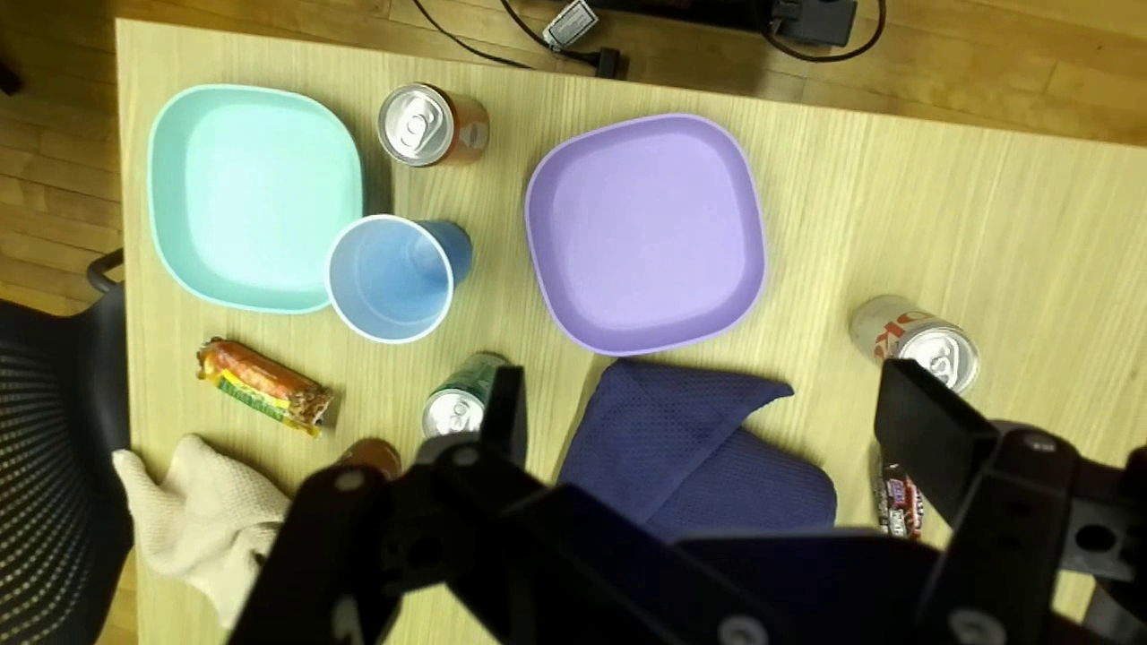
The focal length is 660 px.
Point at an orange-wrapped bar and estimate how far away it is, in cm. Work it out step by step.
Position in the image: (264, 386)
Opposite edges: (198, 351), (324, 415)
Size in pixels = √((324 - 198)² + (415 - 351)²) = 141 px
Real size ≈ 12.4 cm
Depth = focal length · real size / size in pixels = 660 · 12.4 / 141 = 58.0 cm
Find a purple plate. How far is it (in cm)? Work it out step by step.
Position in the image: (650, 234)
Opposite edges: (533, 262), (760, 208)
Size in pixels = √((760 - 533)² + (262 - 208)²) = 233 px
Real size ≈ 18.4 cm
Depth = focal length · real size / size in pixels = 660 · 18.4 / 233 = 52.1 cm
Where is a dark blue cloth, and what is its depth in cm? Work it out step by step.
Position in the image: (690, 448)
Opposite edges: (571, 441), (822, 470)
Size in pixels = √((822 - 571)² + (470 - 441)²) = 253 px
Real size ≈ 21.4 cm
Depth = focal length · real size / size in pixels = 660 · 21.4 / 253 = 55.8 cm
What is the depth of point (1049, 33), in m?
1.167
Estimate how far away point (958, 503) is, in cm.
12.9
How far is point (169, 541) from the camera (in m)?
0.625
